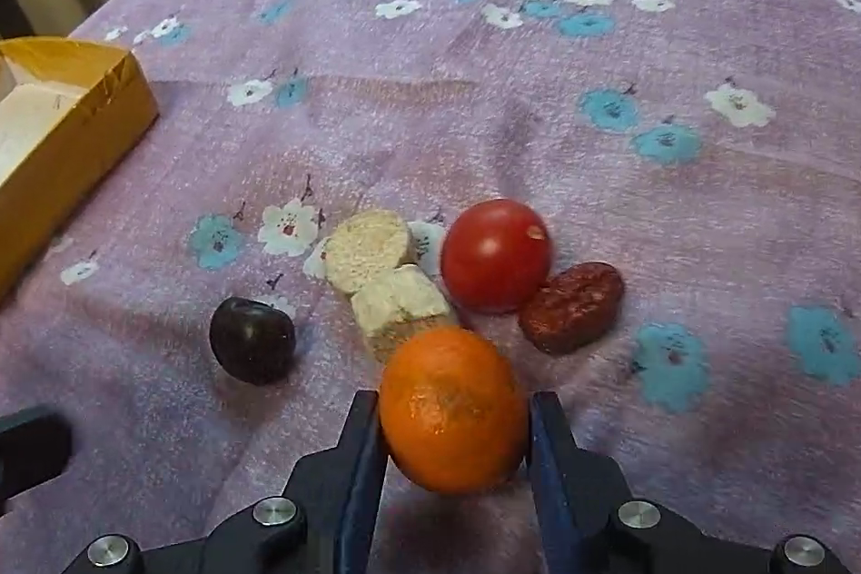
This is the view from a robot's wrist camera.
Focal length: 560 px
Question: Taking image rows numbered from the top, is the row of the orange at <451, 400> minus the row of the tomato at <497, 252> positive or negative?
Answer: Positive

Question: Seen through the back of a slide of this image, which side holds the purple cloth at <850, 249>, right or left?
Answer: Left

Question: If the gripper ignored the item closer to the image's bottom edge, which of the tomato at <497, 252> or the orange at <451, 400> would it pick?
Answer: The tomato

